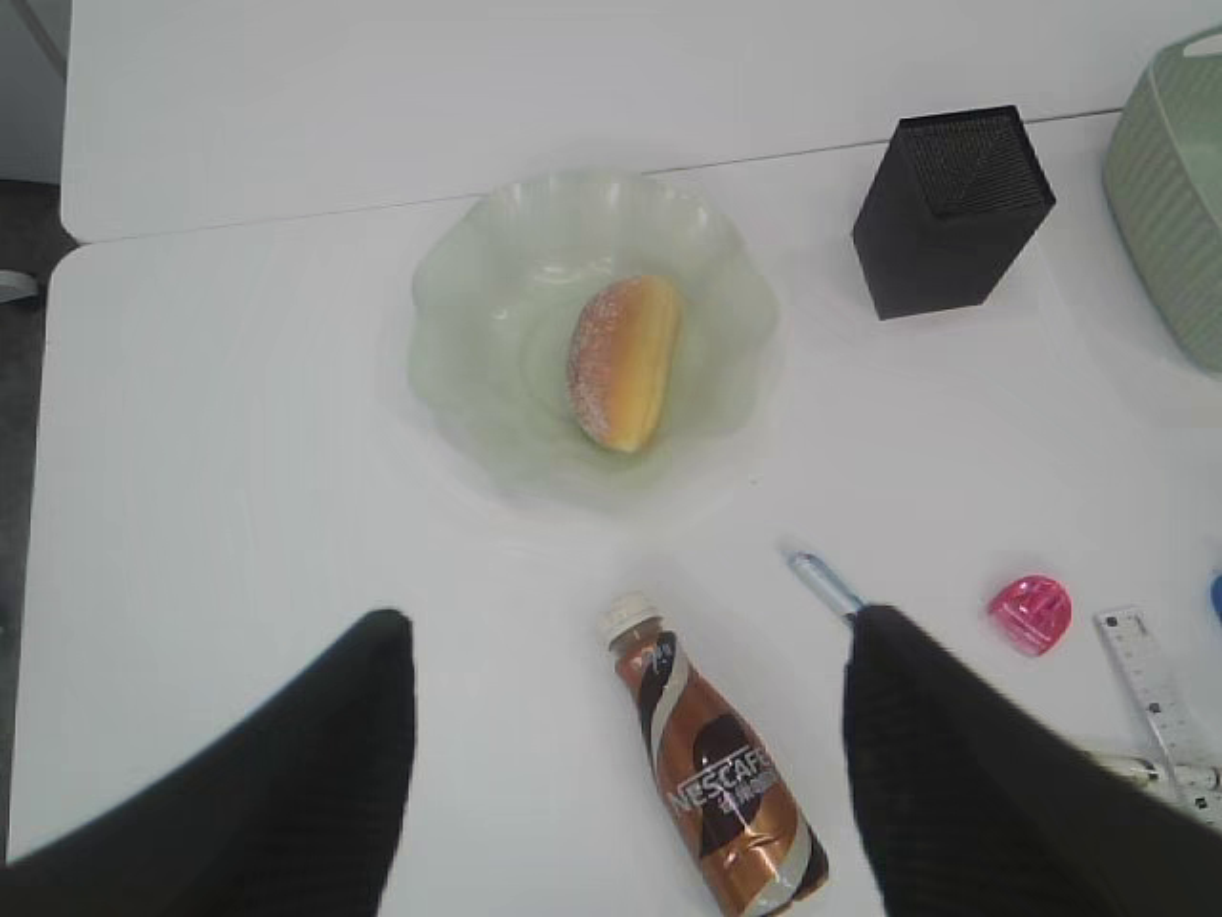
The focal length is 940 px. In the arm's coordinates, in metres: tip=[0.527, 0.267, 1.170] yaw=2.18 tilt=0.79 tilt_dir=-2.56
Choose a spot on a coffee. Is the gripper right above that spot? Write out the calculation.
Coffee: pixel (718, 776)
Where the gripper would land: (594, 809)
Gap right in the image ~ 0.059 m
Gap up in the image ~ 0.013 m
Image right, in the arm's axes = (cos(yaw), sin(yaw)) = (cos(2.18), sin(2.18)) = (-0.572, 0.820)
Image up, in the arm's axes = (-sin(yaw), cos(yaw)) = (-0.820, -0.572)
Move = gap right * image right + gap up * image up = 0.059 * (-0.572, 0.820) + 0.013 * (-0.820, -0.572) = (-0.044, 0.041) m
New position = tip + move = (0.527, 0.267) + (-0.044, 0.041) = (0.483, 0.308) m
Distance to move = sqrt((-0.044)**2 + 0.041**2) = 0.060 m
Lined up (within 0.02 m)? 0.060 >= 0.02, so no
